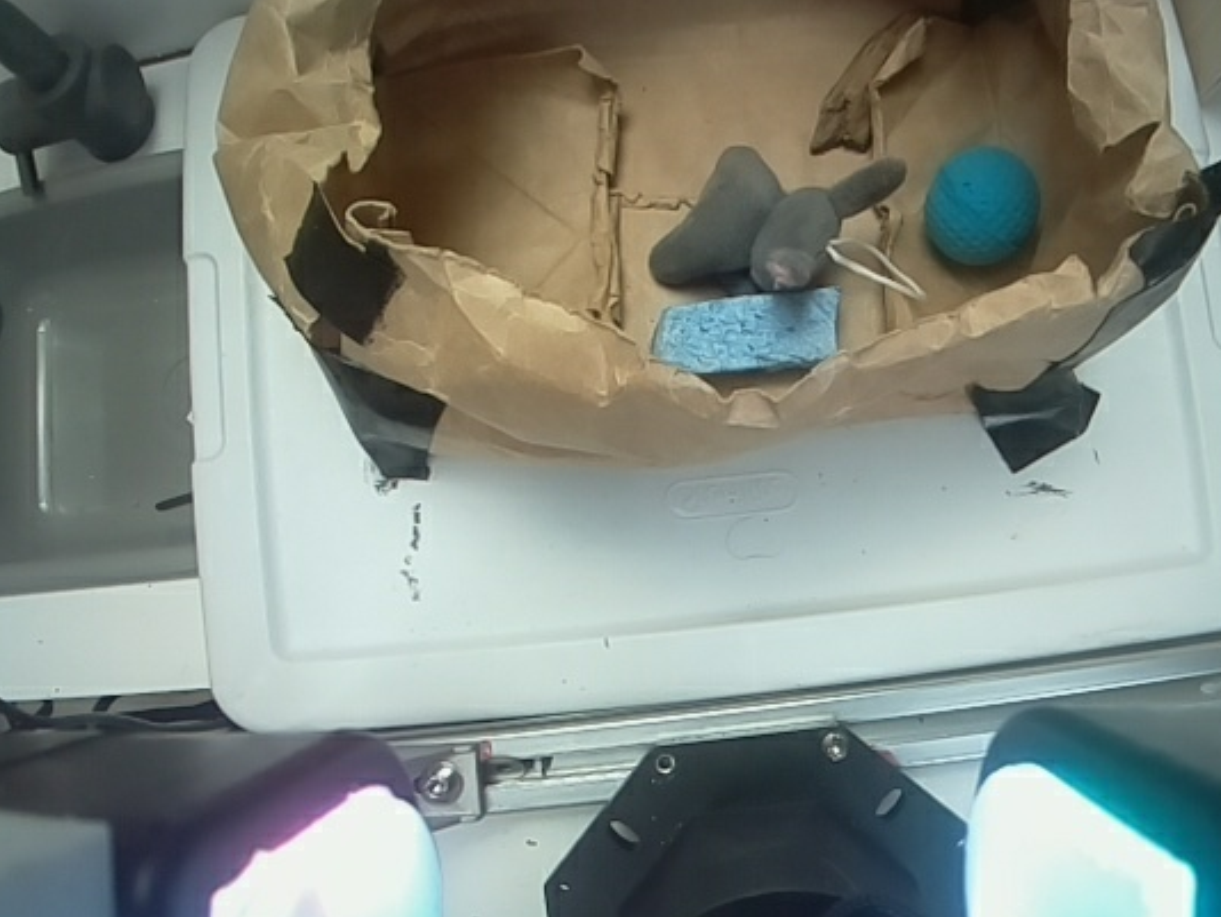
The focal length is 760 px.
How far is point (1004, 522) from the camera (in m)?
0.281
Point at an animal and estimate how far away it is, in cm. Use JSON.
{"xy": [767, 218], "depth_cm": 26.0}
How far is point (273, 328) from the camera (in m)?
0.292
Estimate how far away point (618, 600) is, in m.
0.284
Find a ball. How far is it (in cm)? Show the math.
Pixel: (986, 204)
Edges: (983, 147), (983, 270)
Size in the image = 270 - 147 = 123 px
Real size: about 4.3 cm
Distance = focal length * real size / size in the image = 760 * 4.3 / 123 = 26.6 cm
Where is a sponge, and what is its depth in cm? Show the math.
Pixel: (748, 328)
Edges: (651, 341), (838, 328)
Size in the image = sqrt((838 - 651)^2 + (341 - 328)^2) = 187 px
Real size: about 6.7 cm
Distance = focal length * real size / size in the image = 760 * 6.7 / 187 = 27.2 cm
